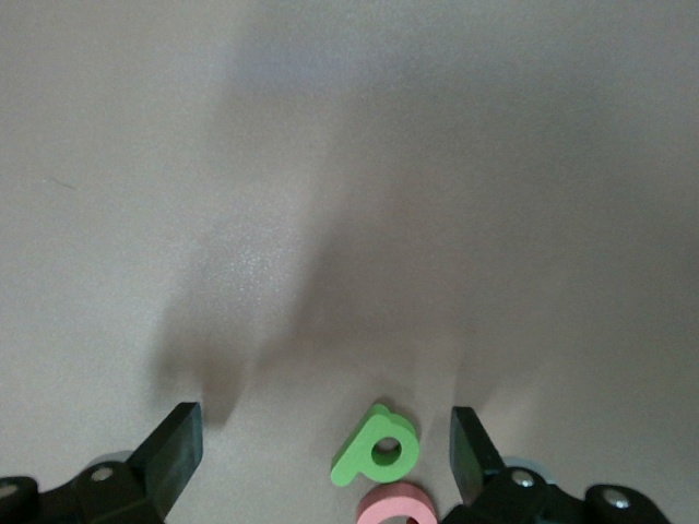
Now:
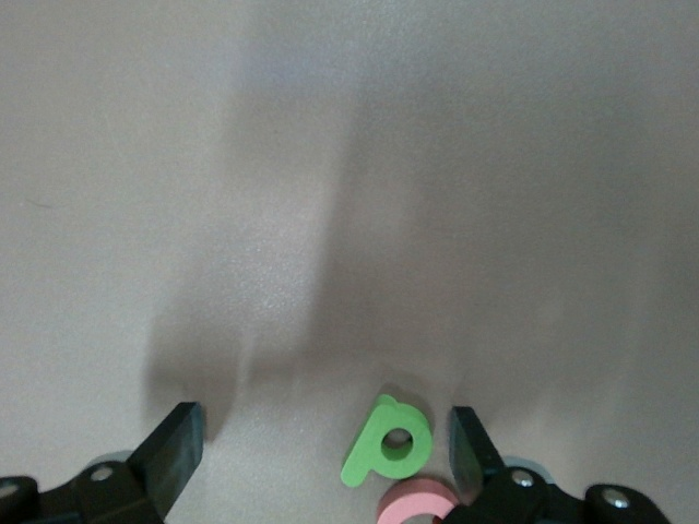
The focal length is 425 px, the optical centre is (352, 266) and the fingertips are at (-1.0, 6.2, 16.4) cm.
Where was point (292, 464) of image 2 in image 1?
[285, 462]
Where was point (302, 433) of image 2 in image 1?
[297, 432]
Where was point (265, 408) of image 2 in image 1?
[263, 404]
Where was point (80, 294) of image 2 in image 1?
[95, 276]
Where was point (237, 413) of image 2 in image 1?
[236, 407]
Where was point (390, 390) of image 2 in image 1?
[385, 400]
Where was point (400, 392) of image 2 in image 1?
[393, 402]
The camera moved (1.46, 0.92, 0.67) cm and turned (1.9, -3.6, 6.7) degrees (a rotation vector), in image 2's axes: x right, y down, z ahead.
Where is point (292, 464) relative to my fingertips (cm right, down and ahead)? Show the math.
Same point in image 1: (285, 462)
Lens distortion: small
With the camera's turn undone = (285, 462) rotated by (-1.9, 3.6, -6.7) degrees = (336, 483)
Disparity in x = 336 - 292 = 44 px
Pixels from centre = 336 - 352 = -16 px
Depth = (focal length * move right - pixels from centre * move ahead) / disparity = (425 * 1.46 - (-16) * 0.67) / 44 = (620.5 - (-10.72)) / 44 = 631.22 / 44 = 14.3 cm
Right of the camera = (x - centre x) * depth / focal length = (292 - 352) * 14.3 / 425 = -2.0 cm
Down from the camera = (y - centre y) * depth / focal length = (464 - 266) * 14.3 / 425 = 6.7 cm
From the fingertips = (right, down, depth) - fingertips = (-2.0, 6.7, 14.3) - (-1.0, 6.2, 16.4) = (-1.0, 0.5, -2.1) cm
Between the fingers? yes
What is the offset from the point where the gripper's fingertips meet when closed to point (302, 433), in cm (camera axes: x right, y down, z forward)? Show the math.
Same point in image 1: (297, 432)
Lens distortion: small
With the camera's turn undone = (297, 432) rotated by (-1.9, 3.6, -6.7) degrees = (344, 451)
Disparity in x = 344 - 302 = 42 px
Pixels from centre = 344 - 352 = -8 px
Depth = (focal length * move right - pixels from centre * move ahead) / disparity = (425 * 1.46 - (-8) * 0.67) / 42 = (620.5 - (-5.36)) / 42 = 625.86 / 42 = 14.9 cm
Right of the camera = (x - centre x) * depth / focal length = (302 - 352) * 14.9 / 425 = -1.8 cm
Down from the camera = (y - centre y) * depth / focal length = (433 - 266) * 14.9 / 425 = 5.9 cm
From the fingertips = (right, down, depth) - fingertips = (-1.8, 5.9, 14.9) - (-1.0, 6.2, 16.4) = (-0.8, -0.3, -1.5) cm
Between the fingers? yes
